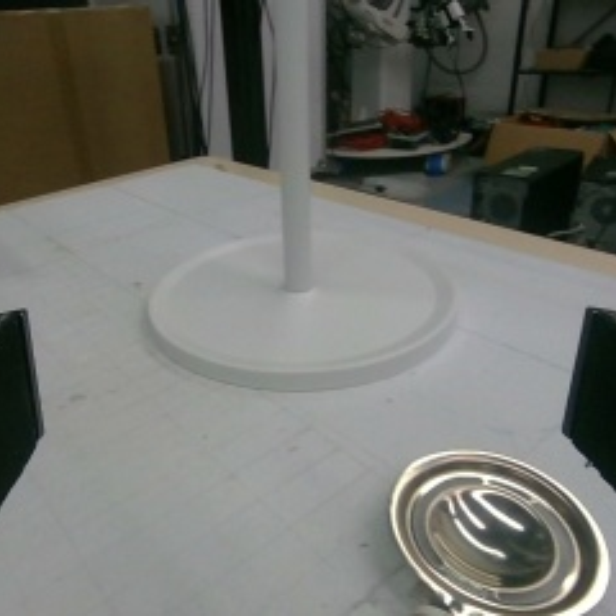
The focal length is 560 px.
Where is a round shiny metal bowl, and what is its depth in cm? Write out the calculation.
Location: (499, 540)
Edges: (396, 533), (599, 533)
Size in the image = 599 − 396 = 203 px
Actual size ≈ 7.0 cm
Distance = focal length × actual size / size in the image = 560 × 7.0 / 203 = 19.3 cm
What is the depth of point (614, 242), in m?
1.59
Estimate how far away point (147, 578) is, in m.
0.21
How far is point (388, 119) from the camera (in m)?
3.11
